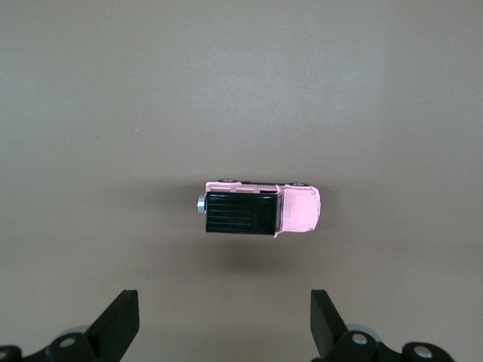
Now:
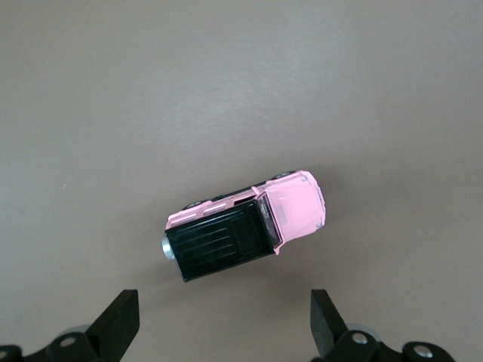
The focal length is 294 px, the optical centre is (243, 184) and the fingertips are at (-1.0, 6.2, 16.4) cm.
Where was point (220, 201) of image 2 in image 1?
[248, 185]
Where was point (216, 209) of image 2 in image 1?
[246, 190]
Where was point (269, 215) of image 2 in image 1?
[280, 208]
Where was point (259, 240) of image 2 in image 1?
[268, 222]
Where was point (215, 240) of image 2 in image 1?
[239, 211]
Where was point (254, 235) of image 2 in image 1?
[266, 218]
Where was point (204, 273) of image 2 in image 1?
[221, 231]
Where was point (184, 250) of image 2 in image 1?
[215, 210]
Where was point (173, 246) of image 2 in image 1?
[208, 204]
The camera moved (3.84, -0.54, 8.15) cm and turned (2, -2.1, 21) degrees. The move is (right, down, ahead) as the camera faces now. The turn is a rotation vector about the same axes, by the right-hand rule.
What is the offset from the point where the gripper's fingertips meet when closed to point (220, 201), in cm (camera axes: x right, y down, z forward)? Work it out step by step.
Match in image 1: (248, 185)
Lens distortion: small
With the camera's turn undone = (248, 185) rotated by (-2, 2.1, -21) degrees = (260, 191)
Disparity in x = 260 - 220 = 40 px
Pixels from centre = 260 - 243 = 17 px
Depth = (focal length × move right - pixels from centre × move ahead) / disparity = (294 × 3.84 - 17 × 8.15) / 40 = (1128.96 - 138.55) / 40 = 990.41 / 40 = 24.8 cm
Right of the camera = (x - centre x) × depth / focal length = (220 - 243) × 24.8 / 294 = -1.9 cm
Down from the camera = (y - centre y) × depth / focal length = (201 - 184) × 24.8 / 294 = 1.4 cm
Offset = (right, down, depth) - fingertips = (-1.9, 1.4, 24.8) - (-1.0, 6.2, 16.4) = (-0.9, -4.8, 8.4) cm
Between the fingers? no
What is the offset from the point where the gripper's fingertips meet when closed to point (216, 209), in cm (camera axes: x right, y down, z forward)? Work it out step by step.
Match in image 1: (246, 190)
Lens distortion: small
With the camera's turn undone = (246, 190) rotated by (-2, 2.1, -21) degrees = (260, 197)
Disparity in x = 260 - 216 = 44 px
Pixels from centre = 260 - 243 = 17 px
Depth = (focal length × move right - pixels from centre × move ahead) / disparity = (294 × 3.84 - 17 × 8.15) / 44 = (1128.96 - 138.55) / 44 = 990.41 / 44 = 22.5 cm
Right of the camera = (x - centre x) × depth / focal length = (216 - 243) × 22.5 / 294 = -2.1 cm
Down from the camera = (y - centre y) × depth / focal length = (209 - 184) × 22.5 / 294 = 1.9 cm
Offset = (right, down, depth) - fingertips = (-2.1, 1.9, 22.5) - (-1.0, 6.2, 16.4) = (-1.1, -4.3, 6.1) cm
Between the fingers? no
